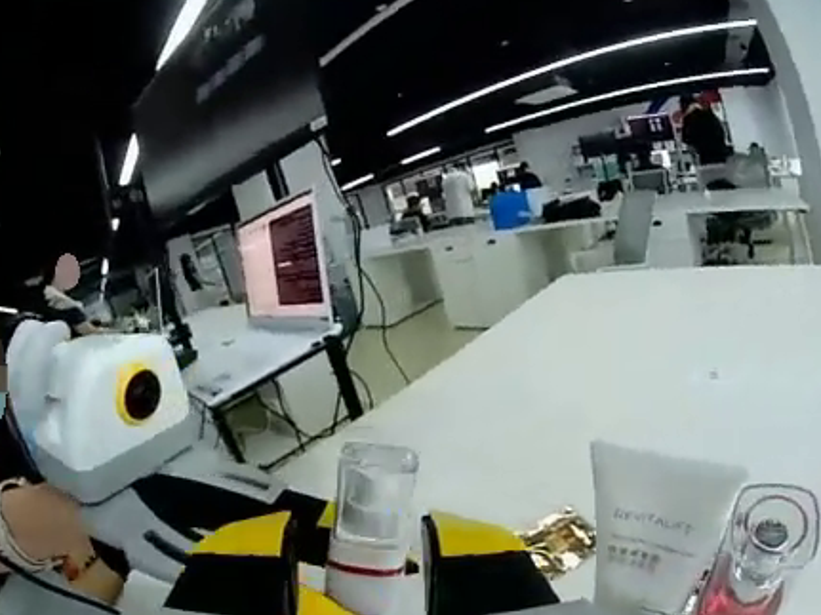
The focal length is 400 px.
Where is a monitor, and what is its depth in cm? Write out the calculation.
Position in the image: (280, 252)
Endpoints: (273, 208), (291, 320)
Size in the image = √((291 − 273)² + (320 − 208)²) = 113 px
Actual size ≈ 22.2 cm
Distance from the camera = focal length × actual size ÷ size in the image = 400 × 22.2 ÷ 113 = 78.6 cm
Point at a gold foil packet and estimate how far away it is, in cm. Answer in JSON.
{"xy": [560, 541], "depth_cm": 27.6}
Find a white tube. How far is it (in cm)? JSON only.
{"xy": [661, 507], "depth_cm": 9.9}
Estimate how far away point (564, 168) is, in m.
4.730
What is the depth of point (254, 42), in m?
0.488
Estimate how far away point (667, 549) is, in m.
0.098
